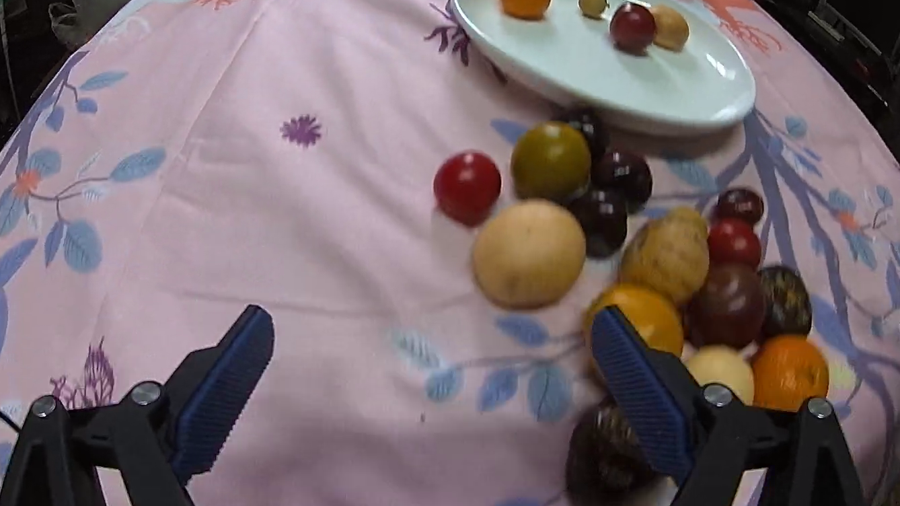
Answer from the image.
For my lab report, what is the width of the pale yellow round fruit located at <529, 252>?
roughly 1.8 inches
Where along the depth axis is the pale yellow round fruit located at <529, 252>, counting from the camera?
roughly 5.9 inches
